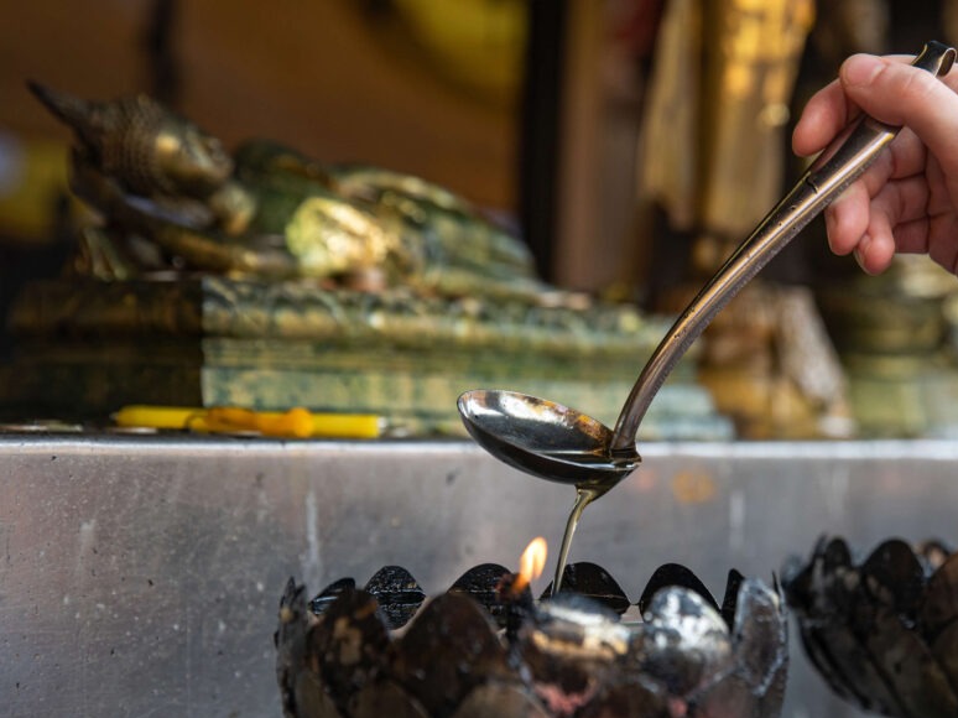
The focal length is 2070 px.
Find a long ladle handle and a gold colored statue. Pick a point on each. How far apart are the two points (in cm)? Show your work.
Long ladle handle: at (766, 246), depth ≈ 88.8 cm
Gold colored statue: at (271, 213), depth ≈ 140.1 cm
Gap in the image plane ≈ 30.8 cm
Depth gap = 140.1 - 88.8 = 51.3 cm
Distance = √(gap in the image plane² + depth gap²) = √(30.8² + 51.3²) = 59.8 cm
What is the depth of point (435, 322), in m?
1.33
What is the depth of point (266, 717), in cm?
104.7
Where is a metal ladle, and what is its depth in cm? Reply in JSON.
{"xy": [605, 447], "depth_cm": 90.4}
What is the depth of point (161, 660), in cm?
99.9
